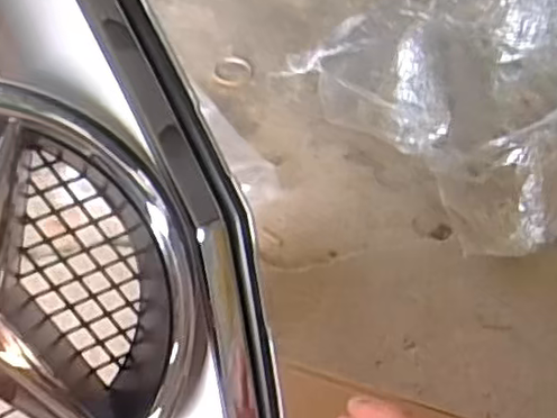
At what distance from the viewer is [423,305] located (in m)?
1.109

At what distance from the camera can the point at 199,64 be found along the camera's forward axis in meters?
1.570

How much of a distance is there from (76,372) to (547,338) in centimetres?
89.6

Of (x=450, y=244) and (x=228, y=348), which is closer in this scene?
(x=228, y=348)

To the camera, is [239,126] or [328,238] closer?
[328,238]

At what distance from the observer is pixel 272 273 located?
115.3 centimetres

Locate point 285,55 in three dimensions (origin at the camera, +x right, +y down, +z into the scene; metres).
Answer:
(0.018, -0.323, 1.547)

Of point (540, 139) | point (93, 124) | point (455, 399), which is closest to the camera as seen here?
point (93, 124)

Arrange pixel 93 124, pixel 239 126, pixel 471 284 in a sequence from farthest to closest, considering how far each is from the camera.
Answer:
pixel 239 126 > pixel 471 284 > pixel 93 124

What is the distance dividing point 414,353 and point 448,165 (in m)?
0.394

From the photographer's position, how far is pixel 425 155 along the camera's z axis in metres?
1.298

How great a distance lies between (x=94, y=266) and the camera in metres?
0.353

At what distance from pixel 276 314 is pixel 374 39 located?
2.468ft

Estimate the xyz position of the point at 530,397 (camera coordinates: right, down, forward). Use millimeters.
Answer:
(360, 269, 1001)

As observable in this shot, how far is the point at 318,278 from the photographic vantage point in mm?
1145

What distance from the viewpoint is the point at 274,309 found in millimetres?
1103

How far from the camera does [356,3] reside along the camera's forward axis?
1726mm

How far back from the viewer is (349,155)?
1.375 metres

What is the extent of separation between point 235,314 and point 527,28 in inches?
54.08

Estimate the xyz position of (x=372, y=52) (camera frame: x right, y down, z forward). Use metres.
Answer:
(0.205, -0.339, 1.568)

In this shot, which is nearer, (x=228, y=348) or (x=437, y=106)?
(x=228, y=348)

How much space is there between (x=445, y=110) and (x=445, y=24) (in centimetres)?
36.2

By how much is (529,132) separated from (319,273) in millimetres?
505
